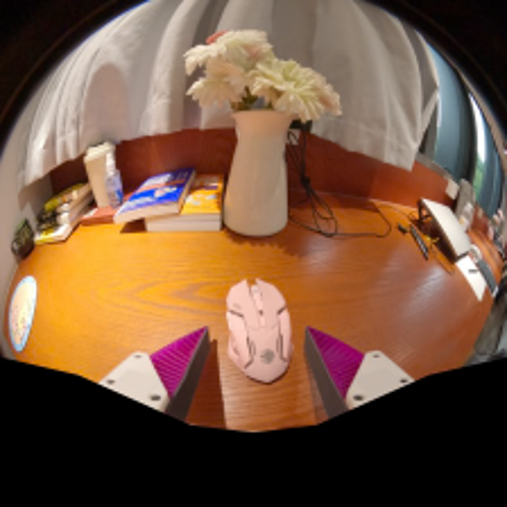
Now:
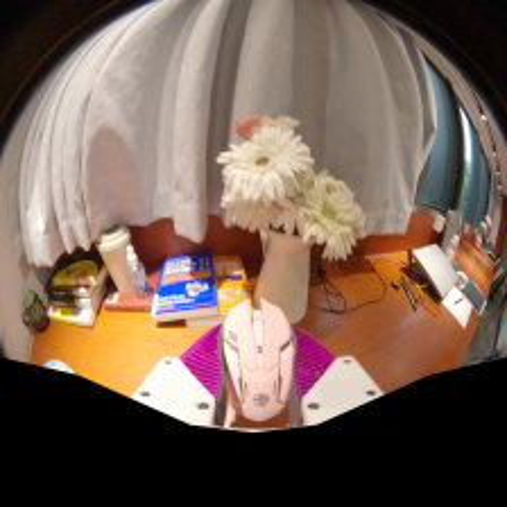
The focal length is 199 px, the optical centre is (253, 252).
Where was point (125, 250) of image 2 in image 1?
[105, 157]
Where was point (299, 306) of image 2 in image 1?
[277, 212]
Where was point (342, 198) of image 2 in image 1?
[306, 71]
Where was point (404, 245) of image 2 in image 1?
[413, 197]
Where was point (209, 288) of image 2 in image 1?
[176, 189]
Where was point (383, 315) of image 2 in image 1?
[387, 252]
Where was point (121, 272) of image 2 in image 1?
[99, 183]
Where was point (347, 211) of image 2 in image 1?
[309, 79]
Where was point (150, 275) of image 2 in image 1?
[130, 192]
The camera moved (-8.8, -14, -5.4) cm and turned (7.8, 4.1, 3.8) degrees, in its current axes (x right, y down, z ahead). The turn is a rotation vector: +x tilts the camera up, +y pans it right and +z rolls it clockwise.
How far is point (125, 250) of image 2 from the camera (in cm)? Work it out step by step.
In image 1: (105, 157)
Lens distortion: too large to triangulate
Depth by eye ~ 36.8 cm
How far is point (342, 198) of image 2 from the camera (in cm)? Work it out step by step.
In image 1: (306, 71)
Lens distortion: too large to triangulate
Depth by eye ~ 25.3 cm
